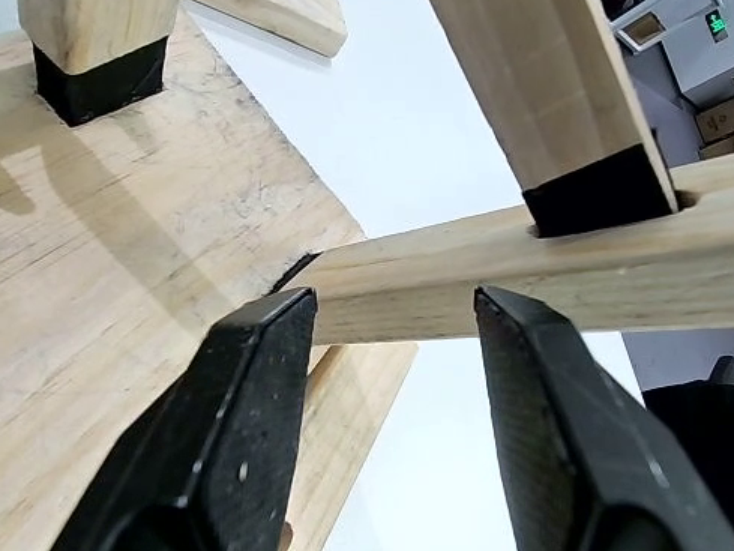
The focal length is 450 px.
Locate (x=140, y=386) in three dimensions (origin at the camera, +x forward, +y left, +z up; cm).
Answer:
(13.2, 6.2, -3.1)

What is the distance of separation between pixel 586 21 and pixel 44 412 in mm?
148

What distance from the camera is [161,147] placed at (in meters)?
0.156

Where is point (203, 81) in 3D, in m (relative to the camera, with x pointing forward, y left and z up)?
(0.174, 0.060, 0.072)

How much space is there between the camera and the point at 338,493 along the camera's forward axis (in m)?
0.162

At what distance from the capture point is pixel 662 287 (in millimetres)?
86

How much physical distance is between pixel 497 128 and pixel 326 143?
155 mm

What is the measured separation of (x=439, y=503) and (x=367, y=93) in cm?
22.9

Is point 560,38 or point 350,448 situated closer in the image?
point 560,38

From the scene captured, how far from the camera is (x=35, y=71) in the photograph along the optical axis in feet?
0.453

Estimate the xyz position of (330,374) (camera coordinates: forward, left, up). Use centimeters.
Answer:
(17.2, 1.3, -3.7)

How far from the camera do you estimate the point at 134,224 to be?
14.3 cm

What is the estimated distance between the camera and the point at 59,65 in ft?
0.405

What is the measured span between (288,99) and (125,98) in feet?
0.325

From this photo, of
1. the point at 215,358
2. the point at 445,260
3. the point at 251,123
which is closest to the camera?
the point at 215,358

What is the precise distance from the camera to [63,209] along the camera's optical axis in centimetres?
13.2

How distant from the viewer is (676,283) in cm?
8.4

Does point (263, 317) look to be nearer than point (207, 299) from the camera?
Yes

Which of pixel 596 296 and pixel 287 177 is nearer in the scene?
pixel 596 296

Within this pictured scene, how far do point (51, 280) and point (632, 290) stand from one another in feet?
0.462

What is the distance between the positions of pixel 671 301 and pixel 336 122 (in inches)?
7.99

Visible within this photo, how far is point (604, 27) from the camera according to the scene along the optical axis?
0.082 metres

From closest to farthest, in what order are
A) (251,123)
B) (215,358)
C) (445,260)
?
(215,358), (445,260), (251,123)
